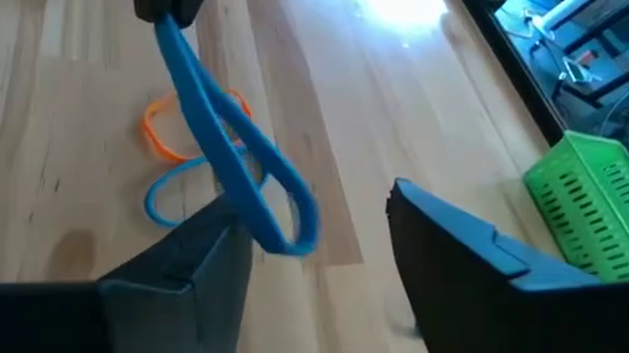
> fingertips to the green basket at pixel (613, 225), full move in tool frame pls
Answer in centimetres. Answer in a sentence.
To land the fingertips on the green basket, translate the gripper 23.9 centimeters right, 12.5 centimeters down and 16.8 centimeters forward.
